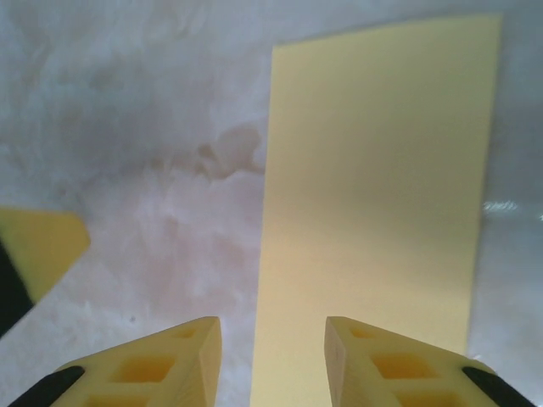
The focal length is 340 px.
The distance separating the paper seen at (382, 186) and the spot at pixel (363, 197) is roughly 9mm.
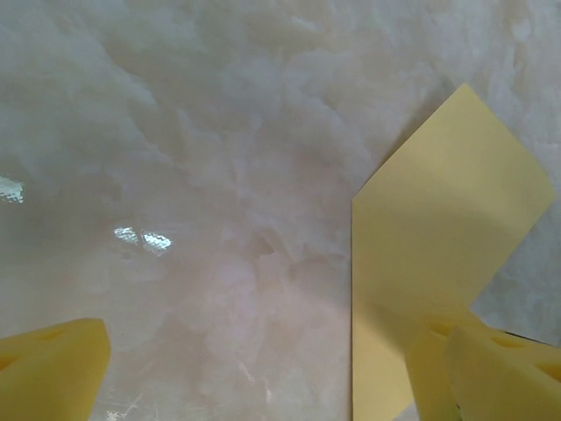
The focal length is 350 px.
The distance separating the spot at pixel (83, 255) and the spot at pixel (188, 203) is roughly 44mm.
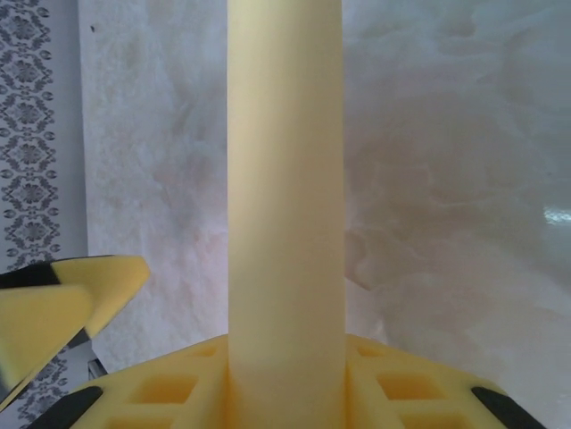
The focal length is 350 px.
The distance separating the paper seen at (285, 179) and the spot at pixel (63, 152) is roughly 587mm.
